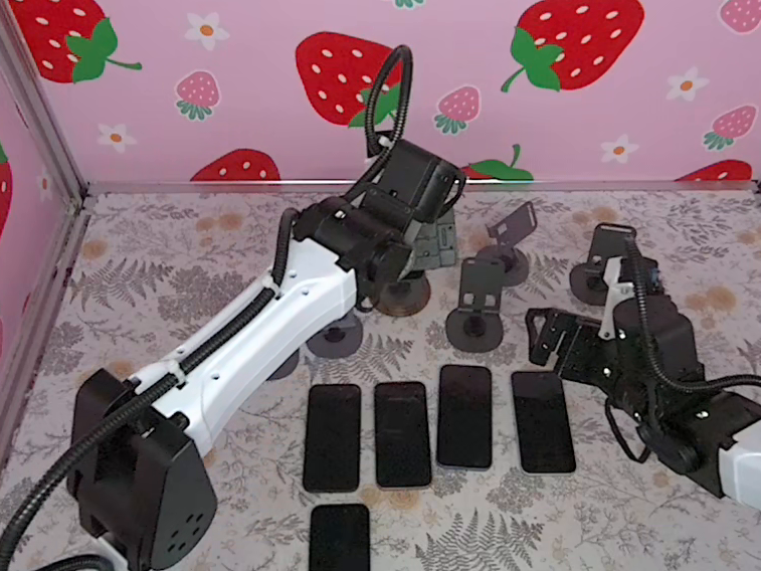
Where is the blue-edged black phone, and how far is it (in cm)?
(464, 389), 100.1 cm
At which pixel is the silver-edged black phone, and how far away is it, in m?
(545, 440), 0.937 m
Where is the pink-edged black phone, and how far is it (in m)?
(401, 429), 0.952 m
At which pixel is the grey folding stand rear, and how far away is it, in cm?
(510, 228), 108.0 cm
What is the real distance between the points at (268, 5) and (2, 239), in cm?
50.8
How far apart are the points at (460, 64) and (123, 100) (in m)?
0.520
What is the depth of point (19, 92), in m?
1.080
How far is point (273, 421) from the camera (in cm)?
96.9
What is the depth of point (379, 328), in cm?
106.1
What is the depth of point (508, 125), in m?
1.182
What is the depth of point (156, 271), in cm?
112.4
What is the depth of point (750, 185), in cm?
127.4
